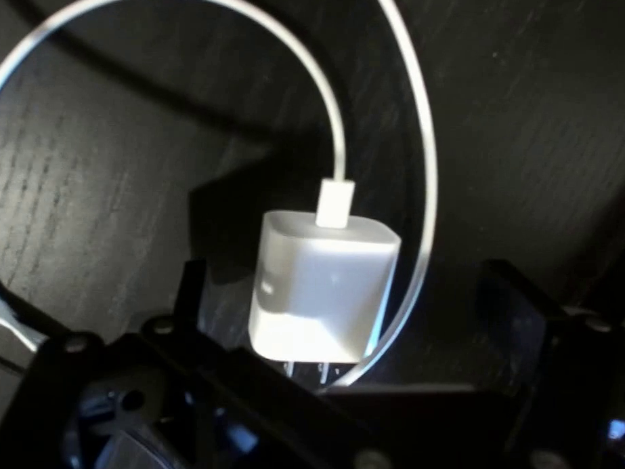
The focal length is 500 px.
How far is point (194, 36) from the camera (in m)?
0.151
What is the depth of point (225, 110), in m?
0.160
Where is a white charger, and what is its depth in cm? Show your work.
Pixel: (329, 250)
Edges: (313, 362), (339, 181)
Apparent span = sqrt((339 - 313)**2 + (362 - 181)**2) = 183 px
Physical span ~ 5.8 cm
Depth = focal length * physical span / apparent span = 500 * 5.8 / 183 = 15.8 cm
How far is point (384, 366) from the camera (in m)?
0.201
